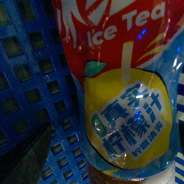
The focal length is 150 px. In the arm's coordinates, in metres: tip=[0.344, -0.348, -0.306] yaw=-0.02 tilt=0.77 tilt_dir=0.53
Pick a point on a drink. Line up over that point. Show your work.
Drink: pixel (131, 96)
Going straight down, the gripper lands at: (112, 128)
Offset right in the picture: about -0.018 m (as if seen from straight overhead; perspective puts the point's pixel right of the landing spot)
Offset up in the picture: about 0.027 m
Picture right, in the arm's axes = (cos(yaw), sin(yaw)) = (cos(-0.02), sin(-0.02)) = (1.000, -0.020)
Picture up, in the arm's axes = (-sin(yaw), cos(yaw)) = (0.020, 1.000)
Move = offset right * picture right + offset up * picture up = -0.018 * (1.000, -0.020) + 0.027 * (0.020, 1.000) = (-0.017, 0.027) m
Goal = tip + move = (0.344, -0.348) + (-0.017, 0.027) = (0.327, -0.321) m
Length of the move = sqrt((-0.017)^2 + 0.027^2) = 0.032 m
Lined up to begin with (within 0.02 m)? 0.032 >= 0.02, so no
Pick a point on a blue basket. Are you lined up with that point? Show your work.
Blue basket: pixel (16, 76)
Going straight down, the gripper lands at: (112, 128)
Offset right in the picture: about -0.051 m
Offset up in the picture: about 0.033 m
Picture right, in the arm's axes = (cos(yaw), sin(yaw)) = (cos(-0.02), sin(-0.02)) = (1.000, -0.020)
Picture up, in the arm's axes = (-sin(yaw), cos(yaw)) = (0.020, 1.000)
Move = offset right * picture right + offset up * picture up = -0.051 * (1.000, -0.020) + 0.033 * (0.020, 1.000) = (-0.050, 0.034) m
Goal = tip + move = (0.344, -0.348) + (-0.050, 0.034) = (0.294, -0.314) m
Length of the move = sqrt((-0.050)^2 + 0.034^2) = 0.060 m
Lined up (within 0.02 m)? 0.060 >= 0.02, so no
